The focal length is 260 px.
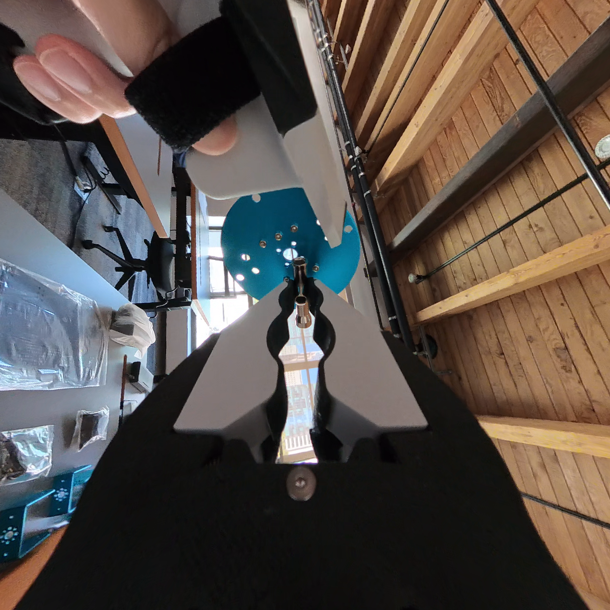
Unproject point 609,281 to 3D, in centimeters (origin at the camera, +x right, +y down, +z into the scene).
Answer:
(207.7, -15.9, 174.4)

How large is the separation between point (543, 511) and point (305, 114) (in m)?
3.512

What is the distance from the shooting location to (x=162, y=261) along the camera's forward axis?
195.2 cm

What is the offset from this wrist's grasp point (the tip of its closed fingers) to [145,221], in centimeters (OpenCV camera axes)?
(-188.6, -96.7, 286.7)

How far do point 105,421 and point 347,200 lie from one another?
4.724m

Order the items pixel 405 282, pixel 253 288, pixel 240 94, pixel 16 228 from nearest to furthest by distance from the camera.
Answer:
pixel 240 94 → pixel 253 288 → pixel 16 228 → pixel 405 282

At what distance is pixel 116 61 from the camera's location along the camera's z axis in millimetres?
92

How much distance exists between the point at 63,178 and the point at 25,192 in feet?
1.266

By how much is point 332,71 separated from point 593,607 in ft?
23.432

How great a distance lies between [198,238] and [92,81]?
1.875 metres

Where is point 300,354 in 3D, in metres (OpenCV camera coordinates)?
(-0.067, 0.774, 3.982)

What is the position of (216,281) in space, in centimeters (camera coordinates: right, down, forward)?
(-121.9, -31.8, 353.7)

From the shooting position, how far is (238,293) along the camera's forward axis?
394.5 cm

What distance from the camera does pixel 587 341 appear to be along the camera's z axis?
187.0cm

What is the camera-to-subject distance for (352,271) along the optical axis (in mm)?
153

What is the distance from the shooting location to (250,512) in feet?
0.152

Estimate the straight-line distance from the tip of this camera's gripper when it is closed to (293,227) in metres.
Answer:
0.033

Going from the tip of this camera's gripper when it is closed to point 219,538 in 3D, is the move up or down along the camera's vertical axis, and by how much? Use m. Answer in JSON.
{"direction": "down", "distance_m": 0.053}

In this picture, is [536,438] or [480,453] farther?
[536,438]

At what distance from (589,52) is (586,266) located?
1.293 m

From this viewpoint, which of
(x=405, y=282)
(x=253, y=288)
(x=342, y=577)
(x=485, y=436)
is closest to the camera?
(x=342, y=577)

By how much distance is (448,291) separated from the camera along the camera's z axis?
309.1 centimetres

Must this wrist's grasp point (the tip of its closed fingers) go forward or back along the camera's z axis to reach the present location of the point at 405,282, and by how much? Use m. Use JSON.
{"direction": "forward", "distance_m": 3.725}

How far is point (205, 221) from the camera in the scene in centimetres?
233.3

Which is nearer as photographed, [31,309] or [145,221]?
[31,309]

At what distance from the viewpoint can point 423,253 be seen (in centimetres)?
347.4
